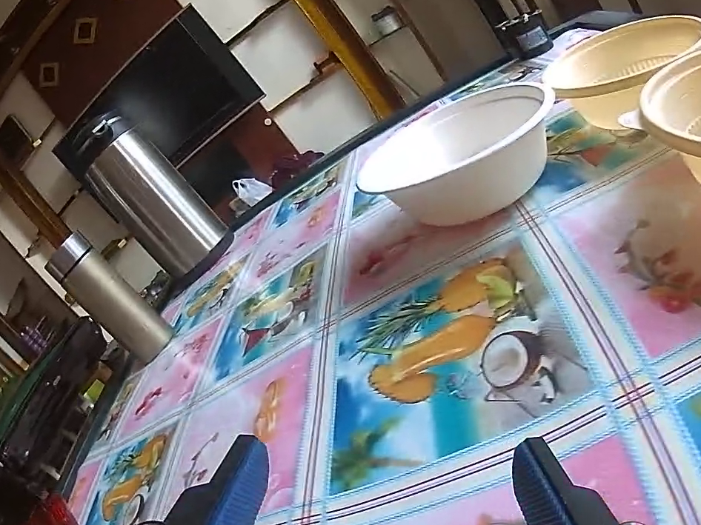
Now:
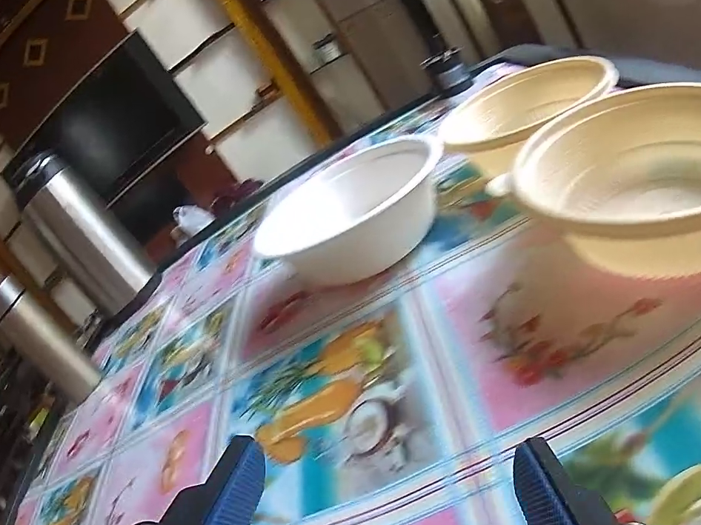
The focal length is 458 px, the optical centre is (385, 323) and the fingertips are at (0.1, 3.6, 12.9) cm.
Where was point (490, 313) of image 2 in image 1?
[624, 247]
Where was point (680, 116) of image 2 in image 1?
out of view
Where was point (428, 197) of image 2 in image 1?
[542, 139]
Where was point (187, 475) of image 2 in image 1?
[288, 424]
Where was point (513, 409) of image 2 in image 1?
[665, 336]
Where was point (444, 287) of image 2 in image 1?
[569, 225]
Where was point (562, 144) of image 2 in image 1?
[681, 87]
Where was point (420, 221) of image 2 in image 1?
[534, 163]
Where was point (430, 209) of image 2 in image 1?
[544, 152]
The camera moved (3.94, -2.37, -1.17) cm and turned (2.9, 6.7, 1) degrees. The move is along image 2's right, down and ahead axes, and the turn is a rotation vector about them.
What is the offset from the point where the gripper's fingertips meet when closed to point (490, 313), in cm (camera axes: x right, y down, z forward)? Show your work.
Match in image 1: (624, 247)
Lens distortion: too large to triangulate
Depth: about 22.5 cm
Right of the camera = (x - centre x) * depth / focal length = (490 - 385) * 22.5 / 458 = 5.2 cm
Down from the camera = (y - centre y) * depth / focal length = (313 - 323) * 22.5 / 458 = -0.5 cm
From the fingertips = (right, down, depth) - fingertips = (5.2, -0.5, 22.5) - (0.1, 3.6, 12.9) = (5.1, -4.1, 9.6) cm
Is that point where the fingertips would close? no
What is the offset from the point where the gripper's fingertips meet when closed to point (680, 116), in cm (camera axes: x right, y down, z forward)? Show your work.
Match in image 1: out of view, so can't triangulate
Depth: about 20.0 cm
Right of the camera: about 16.8 cm
Down from the camera: about -11.7 cm
From the fingertips = (right, down, depth) - fingertips = (16.8, -11.7, 20.0) - (0.1, 3.6, 12.9) = (16.7, -15.3, 7.1) cm
Is that point where the fingertips would close? no
